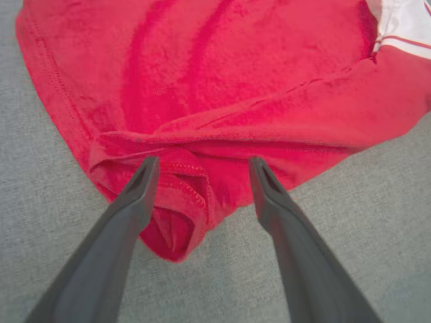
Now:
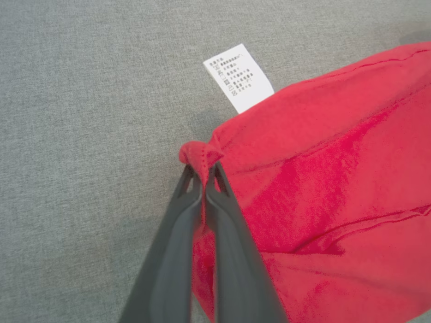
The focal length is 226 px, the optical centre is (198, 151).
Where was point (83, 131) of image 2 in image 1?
[7, 133]
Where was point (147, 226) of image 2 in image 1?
[77, 229]
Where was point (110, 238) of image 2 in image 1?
[36, 245]
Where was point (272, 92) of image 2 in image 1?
hidden
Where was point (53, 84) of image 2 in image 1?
out of view
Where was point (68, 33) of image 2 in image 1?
out of view
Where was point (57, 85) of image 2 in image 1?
out of view
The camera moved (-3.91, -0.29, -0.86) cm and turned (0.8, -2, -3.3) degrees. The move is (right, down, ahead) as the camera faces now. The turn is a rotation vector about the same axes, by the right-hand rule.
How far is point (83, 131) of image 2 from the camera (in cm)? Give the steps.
In image 1: (7, 133)
Lens distortion: too large to triangulate
Depth ≈ 15.6 cm
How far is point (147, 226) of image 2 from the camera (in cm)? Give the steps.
In image 1: (77, 229)
Lens distortion: small
Corrected for the turn = (77, 229) rotated by (-0.8, 2, 3.3) degrees = (82, 224)
Shift in x = 82 - 147 = -65 px
Pixels from centre = 82 - 198 = -116 px
Depth = (focal length × move right - pixels from centre × move ahead) / shift = (226 × (-3.91) - (-116) × (-0.86)) / (-65) = (-883.66 - 99.76) / (-65) = -983.42 / (-65) = 15.1 cm
